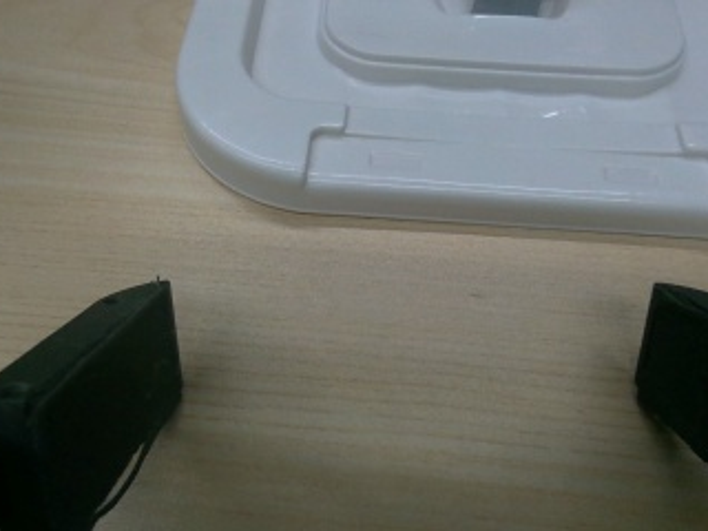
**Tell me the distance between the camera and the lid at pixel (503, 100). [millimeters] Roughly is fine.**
123

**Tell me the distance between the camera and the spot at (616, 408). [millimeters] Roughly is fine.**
92

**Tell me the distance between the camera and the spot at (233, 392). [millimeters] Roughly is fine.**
95

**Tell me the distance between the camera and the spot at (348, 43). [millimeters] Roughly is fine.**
125

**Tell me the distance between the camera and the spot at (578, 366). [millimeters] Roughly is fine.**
96

